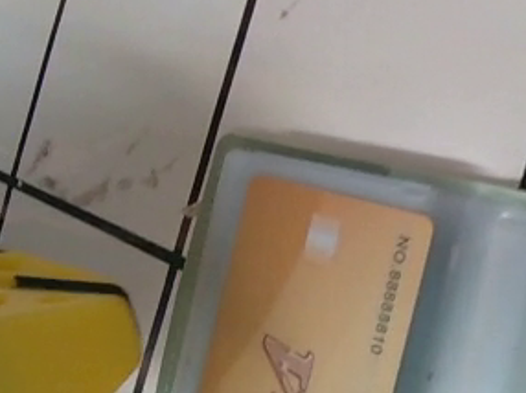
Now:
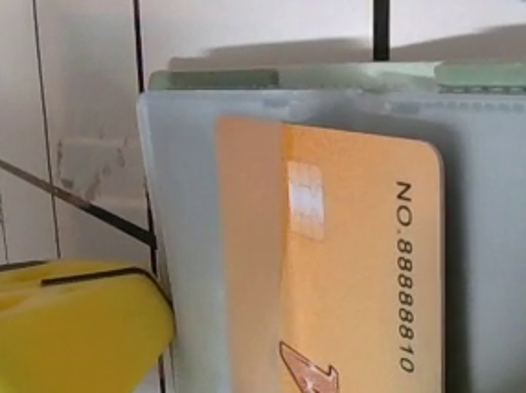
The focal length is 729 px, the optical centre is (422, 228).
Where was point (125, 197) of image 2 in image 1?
[146, 214]
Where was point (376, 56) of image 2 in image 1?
[524, 181]
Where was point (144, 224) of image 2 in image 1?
[167, 244]
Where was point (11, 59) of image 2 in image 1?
out of view
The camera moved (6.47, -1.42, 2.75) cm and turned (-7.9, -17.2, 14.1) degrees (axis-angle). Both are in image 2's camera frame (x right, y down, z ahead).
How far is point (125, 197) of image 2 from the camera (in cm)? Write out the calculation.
Same point in image 1: (146, 214)
Lens distortion: small
With the camera's turn undone = (146, 214) rotated by (7.9, 17.2, -14.1) degrees = (367, 155)
Shift in x = 367 - 125 = 242 px
Pixels from centre = 367 - 422 = -55 px
Depth = (focal length * move right - pixels from centre * move ahead) / shift = (729 * 6.47 - (-55) * 2.75) / 242 = (4716.63 - (-151.25)) / 242 = 4867.88 / 242 = 20.1 cm
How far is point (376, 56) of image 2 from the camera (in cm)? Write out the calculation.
Same point in image 1: (524, 181)
Lens distortion: small
With the camera's turn undone = (524, 181) rotated by (7.9, 17.2, -14.1) degrees = (737, 14)
Shift in x = 737 - 376 = 361 px
Pixels from centre = 737 - 422 = 315 px
Depth = (focal length * move right - pixels from centre * move ahead) / shift = (729 * 6.47 - 315 * 2.75) / 361 = (4716.63 - 866.25) / 361 = 3850.38 / 361 = 10.7 cm
